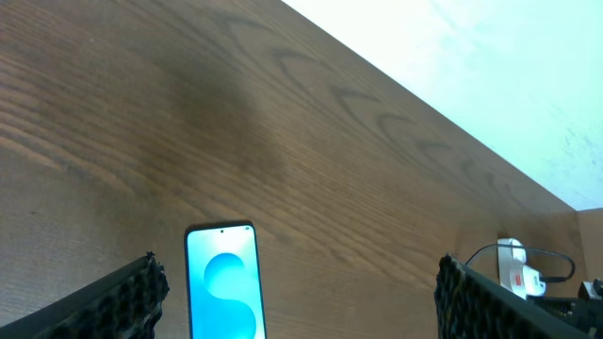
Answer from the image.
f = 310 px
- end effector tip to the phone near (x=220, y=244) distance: 245 mm
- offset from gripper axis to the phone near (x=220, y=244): left: 87 mm; down: 139 mm
